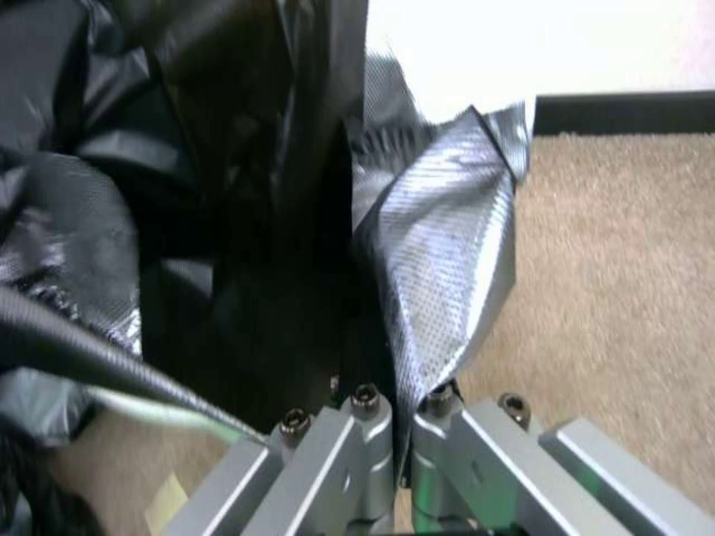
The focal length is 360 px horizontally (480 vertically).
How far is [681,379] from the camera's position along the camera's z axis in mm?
378

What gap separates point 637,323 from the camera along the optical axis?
40.7 cm

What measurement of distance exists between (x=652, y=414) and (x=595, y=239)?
0.544 ft

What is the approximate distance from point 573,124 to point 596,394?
1.014 feet

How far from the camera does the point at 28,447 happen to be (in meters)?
0.371

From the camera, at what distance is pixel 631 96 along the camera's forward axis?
52.4 cm

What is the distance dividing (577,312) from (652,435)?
114 millimetres

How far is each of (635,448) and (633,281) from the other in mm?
152

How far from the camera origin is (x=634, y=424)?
0.366 m

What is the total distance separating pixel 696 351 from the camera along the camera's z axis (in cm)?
38.8

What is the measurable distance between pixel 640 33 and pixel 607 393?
1.209 feet

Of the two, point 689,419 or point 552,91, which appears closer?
point 689,419

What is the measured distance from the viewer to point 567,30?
1.600 feet

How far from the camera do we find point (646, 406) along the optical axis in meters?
0.372

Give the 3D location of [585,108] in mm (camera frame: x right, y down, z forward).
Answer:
(336, -180, 533)

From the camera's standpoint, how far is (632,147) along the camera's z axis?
50.9 centimetres

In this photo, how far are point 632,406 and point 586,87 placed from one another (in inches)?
13.73

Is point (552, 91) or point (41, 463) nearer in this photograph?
point (41, 463)

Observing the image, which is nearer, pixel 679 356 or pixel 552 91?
pixel 679 356

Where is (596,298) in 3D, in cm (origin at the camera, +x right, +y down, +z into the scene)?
(28.1, 2.6, 42.4)

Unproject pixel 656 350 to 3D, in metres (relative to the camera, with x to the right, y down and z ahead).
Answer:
(0.326, 0.066, 0.393)
